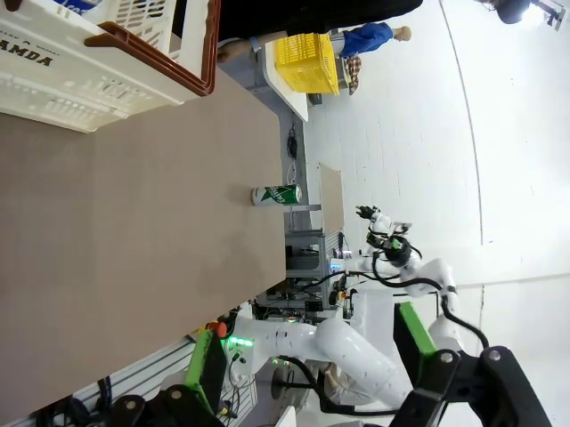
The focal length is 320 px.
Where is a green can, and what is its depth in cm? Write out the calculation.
Position in the image: (281, 195)
Endpoints: (251, 196), (301, 193)
Apparent span = √((301 - 251)² + (196 - 193)²) = 50 px
True span ≈ 14.0 cm
Distance from the camera = focal length · true span / apparent span = 320 · 14.0 / 50 = 89.6 cm
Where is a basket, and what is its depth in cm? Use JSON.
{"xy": [305, 66], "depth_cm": 111.5}
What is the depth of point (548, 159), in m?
3.322
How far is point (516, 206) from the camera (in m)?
3.577
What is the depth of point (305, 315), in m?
2.854
